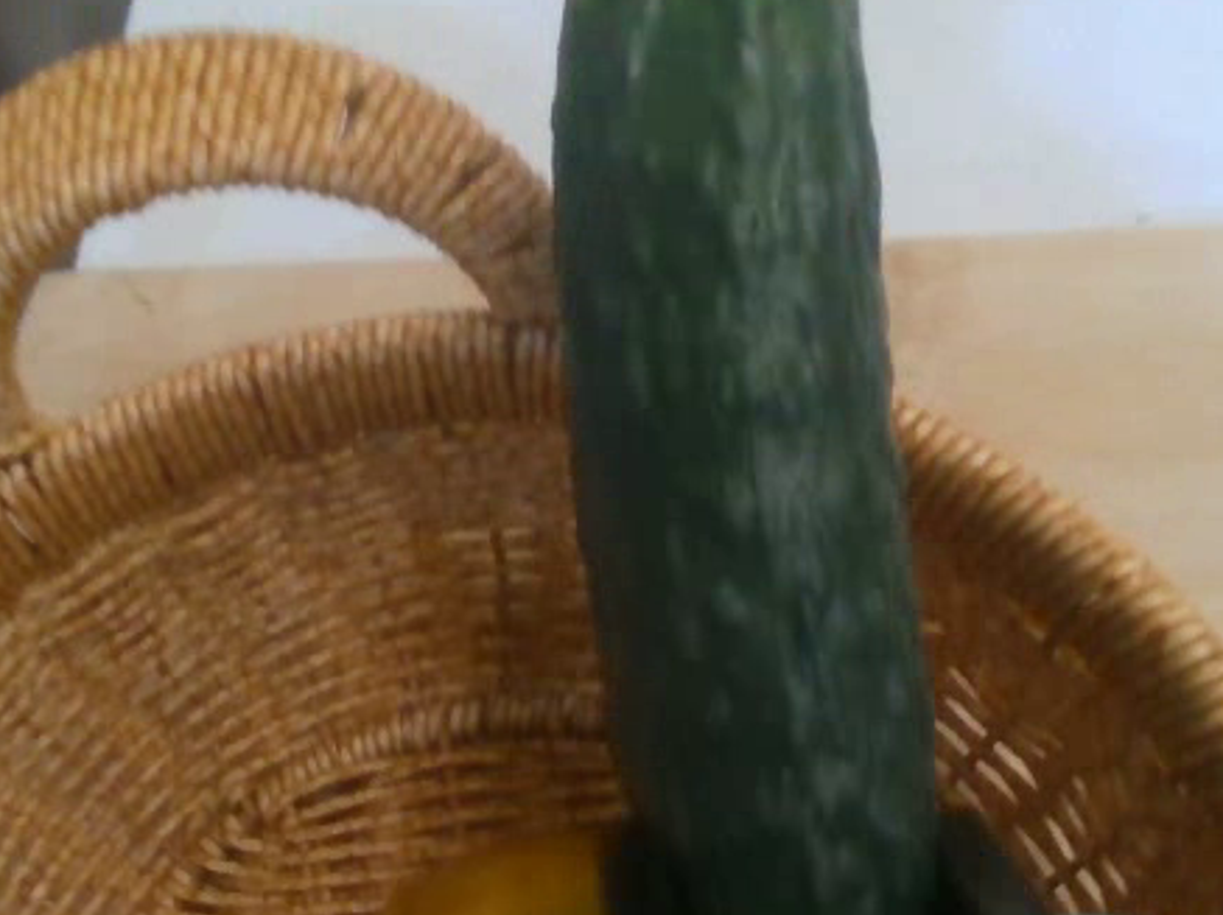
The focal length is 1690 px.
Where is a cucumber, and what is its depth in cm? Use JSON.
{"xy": [740, 521], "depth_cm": 15.6}
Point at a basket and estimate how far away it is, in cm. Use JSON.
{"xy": [71, 888], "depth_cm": 30.2}
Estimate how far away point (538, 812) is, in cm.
29.7
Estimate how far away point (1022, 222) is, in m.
0.32
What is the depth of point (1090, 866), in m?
0.24
